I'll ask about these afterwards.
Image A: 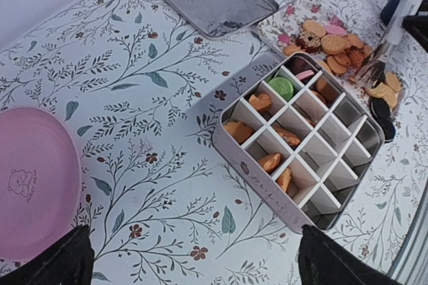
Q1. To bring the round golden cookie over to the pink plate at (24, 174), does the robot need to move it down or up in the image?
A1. down

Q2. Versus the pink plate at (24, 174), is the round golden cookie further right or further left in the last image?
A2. right

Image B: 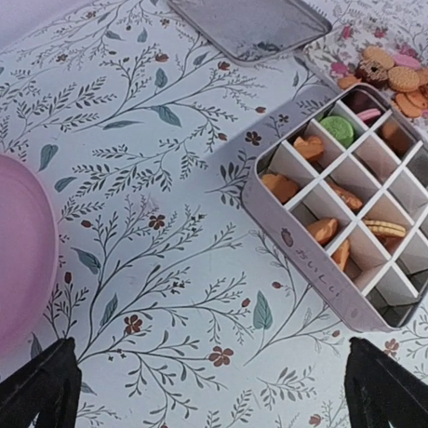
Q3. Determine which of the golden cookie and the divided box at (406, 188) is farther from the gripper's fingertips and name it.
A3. golden cookie

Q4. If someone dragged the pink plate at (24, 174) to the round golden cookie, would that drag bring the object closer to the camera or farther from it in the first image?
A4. farther

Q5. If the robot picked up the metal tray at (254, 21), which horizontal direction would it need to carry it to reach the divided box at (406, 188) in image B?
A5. right

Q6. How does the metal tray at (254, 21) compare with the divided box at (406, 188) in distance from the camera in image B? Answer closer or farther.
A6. farther

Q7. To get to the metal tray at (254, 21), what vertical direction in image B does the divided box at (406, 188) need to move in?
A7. up

